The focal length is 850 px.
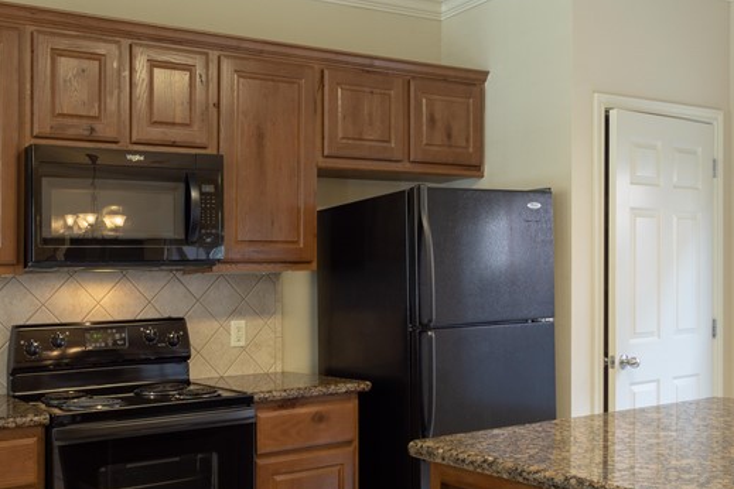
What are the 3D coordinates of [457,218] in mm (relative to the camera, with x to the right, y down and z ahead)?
(345, -93, 3399)

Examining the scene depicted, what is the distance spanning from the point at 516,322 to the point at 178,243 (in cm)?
142

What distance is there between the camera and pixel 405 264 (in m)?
3.31

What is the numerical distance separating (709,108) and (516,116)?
98 centimetres

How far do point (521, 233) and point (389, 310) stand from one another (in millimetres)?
652

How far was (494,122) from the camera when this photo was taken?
13.4ft

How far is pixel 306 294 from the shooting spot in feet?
12.7

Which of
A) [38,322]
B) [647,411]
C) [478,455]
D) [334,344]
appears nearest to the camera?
[478,455]

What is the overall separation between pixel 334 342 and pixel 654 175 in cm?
163

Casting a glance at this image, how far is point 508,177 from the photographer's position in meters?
4.04

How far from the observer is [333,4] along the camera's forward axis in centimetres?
410

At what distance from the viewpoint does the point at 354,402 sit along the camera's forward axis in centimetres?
334

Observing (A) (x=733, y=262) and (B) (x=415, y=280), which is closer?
(B) (x=415, y=280)

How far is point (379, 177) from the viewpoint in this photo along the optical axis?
12.9ft

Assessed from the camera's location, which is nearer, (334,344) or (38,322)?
(38,322)

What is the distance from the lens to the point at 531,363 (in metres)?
3.58

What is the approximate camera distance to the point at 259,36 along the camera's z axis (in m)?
3.87

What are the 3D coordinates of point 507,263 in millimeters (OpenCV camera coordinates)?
(560, 87, 3536)

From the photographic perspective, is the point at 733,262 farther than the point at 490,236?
Yes

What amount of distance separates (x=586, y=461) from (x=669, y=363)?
2477 millimetres

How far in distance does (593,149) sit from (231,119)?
157 cm

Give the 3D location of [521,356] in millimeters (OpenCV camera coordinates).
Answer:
(628, 471, 3552)

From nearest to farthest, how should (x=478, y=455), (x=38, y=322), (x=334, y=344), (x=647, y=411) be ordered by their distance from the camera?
(x=478, y=455) → (x=647, y=411) → (x=38, y=322) → (x=334, y=344)
